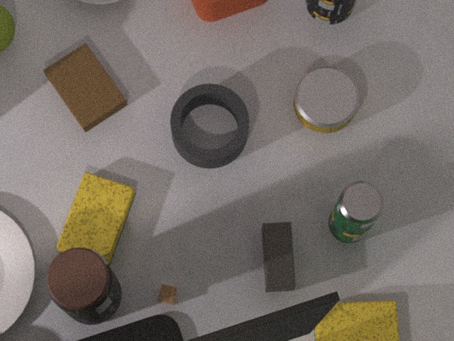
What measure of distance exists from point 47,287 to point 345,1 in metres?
0.530

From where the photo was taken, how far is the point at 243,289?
1.359 metres

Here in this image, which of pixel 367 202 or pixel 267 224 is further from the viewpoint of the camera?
pixel 267 224

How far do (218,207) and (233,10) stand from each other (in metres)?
0.271

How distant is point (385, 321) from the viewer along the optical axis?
1313mm

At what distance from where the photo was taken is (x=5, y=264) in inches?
53.50

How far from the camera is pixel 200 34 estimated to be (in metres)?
1.445

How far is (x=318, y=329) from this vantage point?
131.0 cm

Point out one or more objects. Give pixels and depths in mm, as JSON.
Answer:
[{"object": "jar", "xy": [84, 285], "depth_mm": 1204}, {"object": "sponge", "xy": [97, 216], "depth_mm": 1354}]

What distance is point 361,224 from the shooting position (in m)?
1.253

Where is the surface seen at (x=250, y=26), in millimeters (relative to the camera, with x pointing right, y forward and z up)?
(32, 1449, 197)

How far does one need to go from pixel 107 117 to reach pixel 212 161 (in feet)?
0.525

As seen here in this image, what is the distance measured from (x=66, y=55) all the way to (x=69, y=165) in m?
0.147

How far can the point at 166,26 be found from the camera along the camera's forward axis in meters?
1.447

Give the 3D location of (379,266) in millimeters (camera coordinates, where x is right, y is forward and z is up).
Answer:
(198, 1369, -124)

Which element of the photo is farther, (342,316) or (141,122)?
(141,122)

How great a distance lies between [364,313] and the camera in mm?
1315
